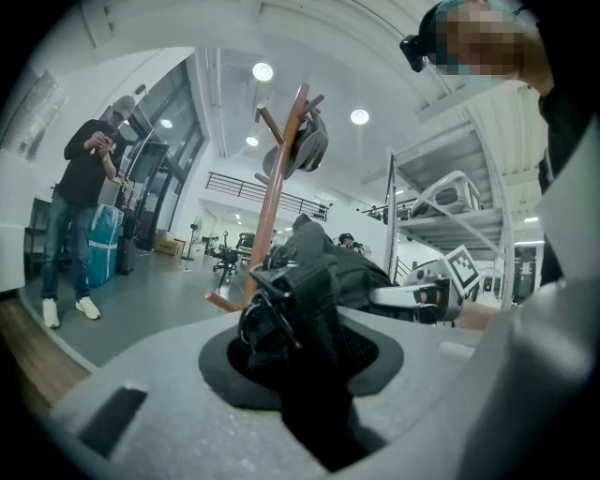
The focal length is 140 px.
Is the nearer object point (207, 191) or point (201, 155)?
point (201, 155)

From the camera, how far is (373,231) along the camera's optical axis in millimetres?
4779

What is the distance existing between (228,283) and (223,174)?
5.04 meters

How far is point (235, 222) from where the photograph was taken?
617.5 cm

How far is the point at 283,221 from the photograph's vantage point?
21.243 feet

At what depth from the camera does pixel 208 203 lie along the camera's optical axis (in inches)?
218.58

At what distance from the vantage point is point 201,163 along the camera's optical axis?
4.33 metres

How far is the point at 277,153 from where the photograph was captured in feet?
0.98

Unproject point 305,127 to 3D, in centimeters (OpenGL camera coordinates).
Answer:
(1.4, 31.4, -34.7)

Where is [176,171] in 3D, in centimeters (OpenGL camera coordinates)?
(-382.1, 206.2, -333.0)

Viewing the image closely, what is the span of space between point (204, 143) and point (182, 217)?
9.570 feet

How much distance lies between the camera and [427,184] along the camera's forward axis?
0.85 meters

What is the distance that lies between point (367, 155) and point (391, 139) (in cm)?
111.7

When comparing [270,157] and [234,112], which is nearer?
[270,157]

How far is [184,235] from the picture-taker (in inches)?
173.96

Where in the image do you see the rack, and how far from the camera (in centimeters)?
(277, 198), 29.2 centimeters

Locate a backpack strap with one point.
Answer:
(300,323)

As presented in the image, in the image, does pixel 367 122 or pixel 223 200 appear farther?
pixel 223 200

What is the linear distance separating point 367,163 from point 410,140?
6.409 ft
